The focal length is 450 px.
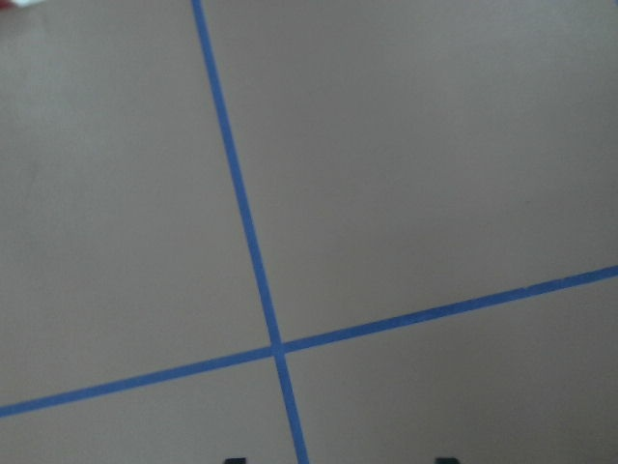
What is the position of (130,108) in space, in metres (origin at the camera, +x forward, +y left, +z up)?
(0.433, 0.172, 0.121)

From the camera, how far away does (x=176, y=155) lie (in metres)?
0.43

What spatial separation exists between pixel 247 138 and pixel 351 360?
22.7 cm

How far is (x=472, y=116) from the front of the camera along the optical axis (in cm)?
42.1

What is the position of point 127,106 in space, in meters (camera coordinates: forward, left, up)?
(0.433, 0.175, 0.123)

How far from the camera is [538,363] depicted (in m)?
0.40

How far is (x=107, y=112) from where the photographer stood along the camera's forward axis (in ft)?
1.42

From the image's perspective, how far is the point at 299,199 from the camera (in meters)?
0.42

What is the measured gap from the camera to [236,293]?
41.6cm

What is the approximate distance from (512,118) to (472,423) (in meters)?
0.28

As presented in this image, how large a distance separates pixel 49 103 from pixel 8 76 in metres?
0.05

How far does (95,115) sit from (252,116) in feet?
0.50

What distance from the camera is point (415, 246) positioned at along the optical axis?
414 mm

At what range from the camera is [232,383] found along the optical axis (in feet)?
1.34

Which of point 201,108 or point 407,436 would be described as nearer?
point 407,436

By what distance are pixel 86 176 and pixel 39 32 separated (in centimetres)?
15.5

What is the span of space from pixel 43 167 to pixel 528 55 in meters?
0.47

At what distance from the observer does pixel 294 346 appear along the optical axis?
411 millimetres

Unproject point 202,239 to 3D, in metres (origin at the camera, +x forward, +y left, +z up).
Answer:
(0.421, 0.100, -0.004)
